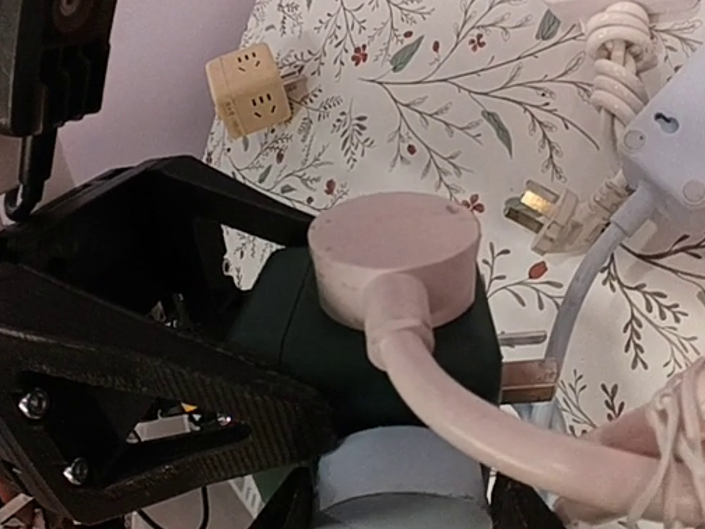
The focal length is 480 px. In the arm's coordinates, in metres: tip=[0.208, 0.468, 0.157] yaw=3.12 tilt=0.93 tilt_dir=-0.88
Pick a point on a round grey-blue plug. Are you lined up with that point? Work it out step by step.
Round grey-blue plug: at (403, 480)
Going straight down, the gripper lands at: (402, 487)
Gap right in the picture ≈ 0.013 m
Gap up in the picture ≈ 0.008 m
Picture right, in the arm's axes = (cos(yaw), sin(yaw)) = (cos(3.12), sin(3.12)) = (-1.000, 0.022)
Picture up, in the arm's axes = (-sin(yaw), cos(yaw)) = (-0.022, -1.000)
Move = gap right × picture right + gap up × picture up = 0.013 × (-1.000, 0.022) + 0.008 × (-0.022, -1.000) = (-0.013, -0.008) m
New position = tip + move = (0.208, 0.468) + (-0.013, -0.008) = (0.195, 0.460) m
Length of the move = √((-0.013)² + (-0.008)²) = 0.015 m
Lined up (within 0.02 m)? 0.015 < 0.02, so yes
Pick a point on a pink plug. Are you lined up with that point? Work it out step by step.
Pink plug: at (395, 244)
Going straight down, the gripper lands at: (402, 487)
Gap right in the picture ≈ 0.007 m
Gap up in the picture ≈ 0.051 m
Picture right, in the arm's axes = (cos(yaw), sin(yaw)) = (cos(3.12), sin(3.12)) = (-1.000, 0.022)
Picture up, in the arm's axes = (-sin(yaw), cos(yaw)) = (-0.022, -1.000)
Move = gap right × picture right + gap up × picture up = 0.007 × (-1.000, 0.022) + 0.051 × (-0.022, -1.000) = (-0.008, -0.051) m
New position = tip + move = (0.208, 0.468) + (-0.008, -0.051) = (0.200, 0.417) m
Length of the move = √((-0.008)² + (-0.051)²) = 0.052 m
Lined up (within 0.02 m)? 0.052 ≥ 0.02, so no
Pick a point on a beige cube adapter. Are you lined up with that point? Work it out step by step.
Beige cube adapter: at (249, 90)
Going straight down, the gripper lands at: (402, 487)
Gap right in the picture ≈ -0.230 m
Gap up in the picture ≈ 0.229 m
Picture right, in the arm's axes = (cos(yaw), sin(yaw)) = (cos(3.12), sin(3.12)) = (-1.000, 0.022)
Picture up, in the arm's axes = (-sin(yaw), cos(yaw)) = (-0.022, -1.000)
Move = gap right × picture right + gap up × picture up = -0.230 × (-1.000, 0.022) + 0.229 × (-0.022, -1.000) = (0.225, -0.234) m
New position = tip + move = (0.208, 0.468) + (0.225, -0.234) = (0.433, 0.234) m
Length of the move = √(0.225² + (-0.234)²) = 0.325 m
Lined up (within 0.02 m)? 0.325 ≥ 0.02, so no
